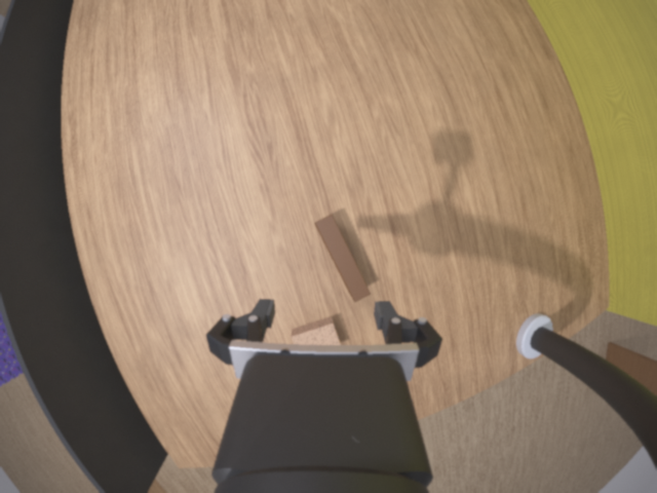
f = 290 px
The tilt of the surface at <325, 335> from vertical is 90 deg.
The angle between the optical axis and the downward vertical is 6 deg.
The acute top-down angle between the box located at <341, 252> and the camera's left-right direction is 63 deg.
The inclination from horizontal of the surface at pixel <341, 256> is 0 deg.
